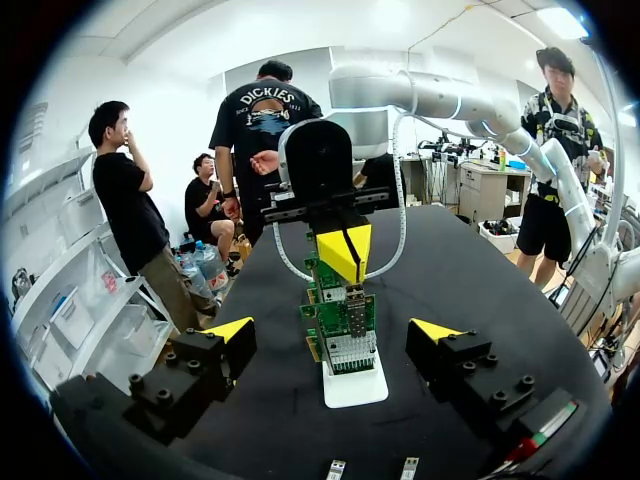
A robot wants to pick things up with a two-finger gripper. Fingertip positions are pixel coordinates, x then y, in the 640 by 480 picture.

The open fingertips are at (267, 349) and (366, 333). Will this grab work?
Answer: No

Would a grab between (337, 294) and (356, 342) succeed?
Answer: Yes

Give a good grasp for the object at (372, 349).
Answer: [[293, 320], [384, 306]]

